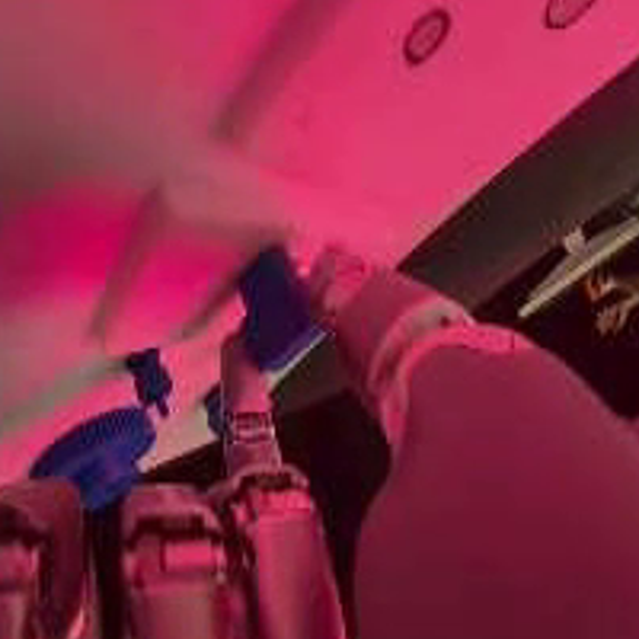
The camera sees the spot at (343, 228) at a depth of 6.3 in.
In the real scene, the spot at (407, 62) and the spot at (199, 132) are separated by 2.0 in, point to point.
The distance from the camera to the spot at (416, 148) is 5.5 in.
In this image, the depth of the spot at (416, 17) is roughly 3.5 in.
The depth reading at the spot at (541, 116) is 6.7 in.
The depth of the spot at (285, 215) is 5.2 in.
